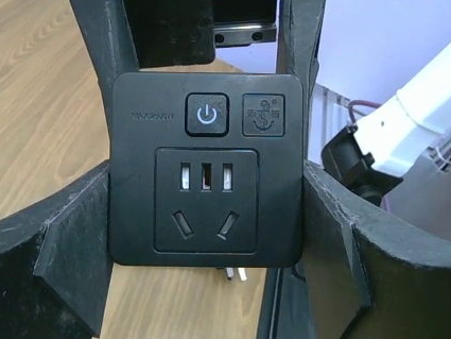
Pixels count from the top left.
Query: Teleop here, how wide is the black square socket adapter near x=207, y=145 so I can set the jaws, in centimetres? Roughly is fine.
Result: 6 cm.
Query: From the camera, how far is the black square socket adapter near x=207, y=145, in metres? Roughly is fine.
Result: 0.12 m.
